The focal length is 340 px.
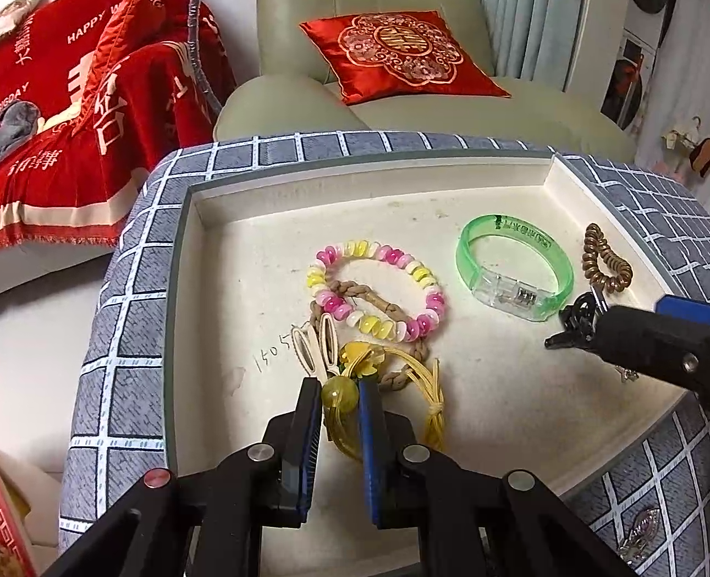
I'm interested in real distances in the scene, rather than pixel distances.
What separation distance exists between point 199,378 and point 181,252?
67mm

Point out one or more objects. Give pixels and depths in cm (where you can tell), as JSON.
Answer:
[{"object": "yellow corded hair tie", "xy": [338, 393]}, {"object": "shallow cream tray", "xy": [206, 266], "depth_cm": 18.1}]

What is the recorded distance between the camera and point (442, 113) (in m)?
0.579

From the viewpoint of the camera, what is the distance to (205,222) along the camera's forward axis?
0.659 ft

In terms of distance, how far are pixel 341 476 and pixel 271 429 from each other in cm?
4.6

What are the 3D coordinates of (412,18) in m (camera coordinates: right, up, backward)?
(0.165, 0.736, -0.699)

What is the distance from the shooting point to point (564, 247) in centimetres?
20.9

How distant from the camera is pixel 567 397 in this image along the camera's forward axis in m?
0.138

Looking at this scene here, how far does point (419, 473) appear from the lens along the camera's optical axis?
70mm

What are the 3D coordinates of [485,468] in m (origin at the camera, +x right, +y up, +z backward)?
(0.055, -0.074, -0.119)

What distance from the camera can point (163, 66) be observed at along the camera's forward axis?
0.471 m

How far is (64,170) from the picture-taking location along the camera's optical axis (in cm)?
51.9

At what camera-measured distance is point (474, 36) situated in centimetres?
86.1

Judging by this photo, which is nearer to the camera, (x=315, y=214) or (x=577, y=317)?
(x=577, y=317)

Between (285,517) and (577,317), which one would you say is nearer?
(285,517)

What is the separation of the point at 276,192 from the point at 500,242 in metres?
0.147

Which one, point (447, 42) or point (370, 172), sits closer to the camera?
point (370, 172)
